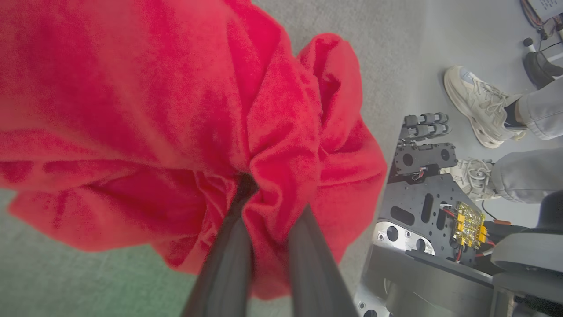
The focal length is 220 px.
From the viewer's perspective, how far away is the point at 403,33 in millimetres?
180

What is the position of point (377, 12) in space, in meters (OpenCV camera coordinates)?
(0.076, -0.111, 0.167)

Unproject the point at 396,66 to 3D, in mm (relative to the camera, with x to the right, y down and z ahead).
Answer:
(95, -70, 175)

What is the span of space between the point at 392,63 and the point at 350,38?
0.149 feet

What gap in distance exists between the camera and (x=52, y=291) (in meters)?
0.08

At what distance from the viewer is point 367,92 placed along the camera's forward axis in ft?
0.52

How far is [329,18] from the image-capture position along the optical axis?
0.481 feet

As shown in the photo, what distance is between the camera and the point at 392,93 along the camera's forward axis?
6.75 inches

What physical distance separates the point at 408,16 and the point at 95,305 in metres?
0.28

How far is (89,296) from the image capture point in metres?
0.08

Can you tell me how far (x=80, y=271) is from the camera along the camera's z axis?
82 millimetres

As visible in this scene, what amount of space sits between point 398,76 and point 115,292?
22.5 centimetres

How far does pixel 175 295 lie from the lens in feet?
0.32

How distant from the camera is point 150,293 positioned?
9.1 centimetres

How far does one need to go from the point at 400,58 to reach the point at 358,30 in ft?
0.16

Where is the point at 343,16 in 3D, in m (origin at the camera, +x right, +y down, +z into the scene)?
(0.045, -0.097, 0.152)
